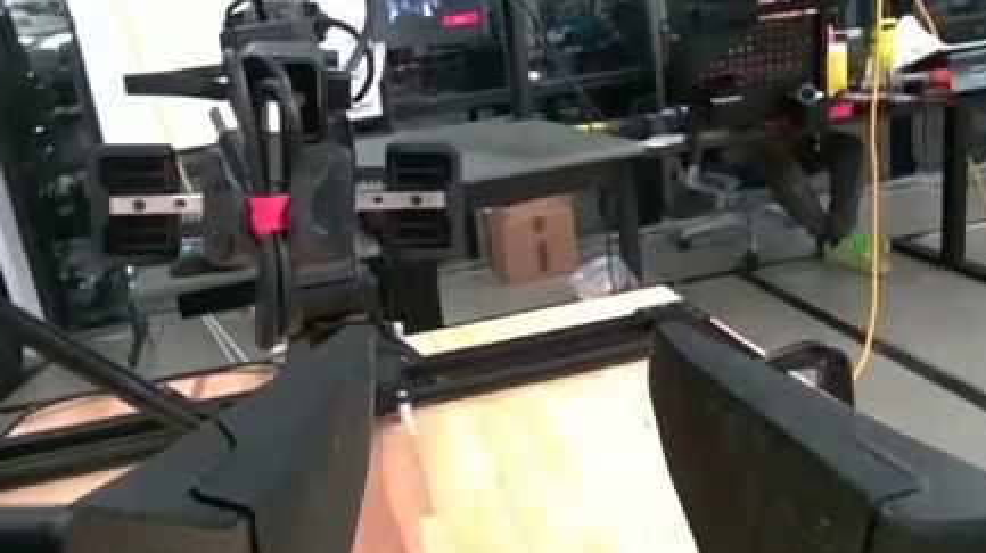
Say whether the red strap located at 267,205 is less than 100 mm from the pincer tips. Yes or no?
No
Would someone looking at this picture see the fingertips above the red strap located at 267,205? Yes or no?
No
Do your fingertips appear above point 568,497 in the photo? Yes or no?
Yes
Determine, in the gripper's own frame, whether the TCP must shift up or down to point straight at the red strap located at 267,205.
Down
